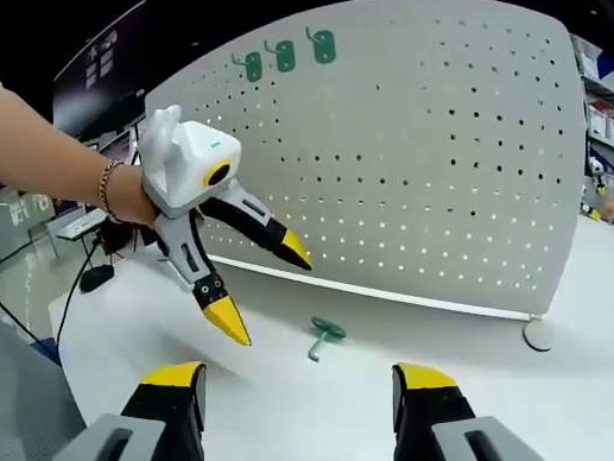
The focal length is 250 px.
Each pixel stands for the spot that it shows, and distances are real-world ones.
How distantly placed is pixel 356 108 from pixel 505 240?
0.218 m

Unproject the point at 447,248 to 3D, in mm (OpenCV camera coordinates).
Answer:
(160, 18, 254)

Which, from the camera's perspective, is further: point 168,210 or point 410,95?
point 410,95

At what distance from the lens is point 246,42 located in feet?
0.879

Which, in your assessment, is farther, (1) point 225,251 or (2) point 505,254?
(1) point 225,251

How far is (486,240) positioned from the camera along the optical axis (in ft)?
0.741

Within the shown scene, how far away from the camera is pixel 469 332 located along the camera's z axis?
0.757ft

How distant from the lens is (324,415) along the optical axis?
6.68 inches

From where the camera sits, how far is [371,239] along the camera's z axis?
0.298 m

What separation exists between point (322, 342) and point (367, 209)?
0.159 meters

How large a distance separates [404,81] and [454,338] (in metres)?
0.280

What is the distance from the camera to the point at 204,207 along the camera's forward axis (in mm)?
237

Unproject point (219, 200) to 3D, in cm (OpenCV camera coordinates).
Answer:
(-8.5, -3.1, 23.4)

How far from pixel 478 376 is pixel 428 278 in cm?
13.4

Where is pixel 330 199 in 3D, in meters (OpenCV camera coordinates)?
(0.029, -0.039, 0.305)

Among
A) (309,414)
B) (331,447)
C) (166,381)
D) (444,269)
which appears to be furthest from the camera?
(444,269)

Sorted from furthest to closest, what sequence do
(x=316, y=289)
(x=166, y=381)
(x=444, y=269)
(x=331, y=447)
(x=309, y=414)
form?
(x=316, y=289)
(x=444, y=269)
(x=309, y=414)
(x=331, y=447)
(x=166, y=381)

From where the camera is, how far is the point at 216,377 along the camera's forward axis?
0.213m

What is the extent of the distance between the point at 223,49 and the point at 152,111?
0.778ft

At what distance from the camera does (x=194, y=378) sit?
82 mm

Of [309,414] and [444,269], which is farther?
[444,269]

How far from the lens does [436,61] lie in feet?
0.607

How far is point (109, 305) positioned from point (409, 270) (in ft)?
1.609
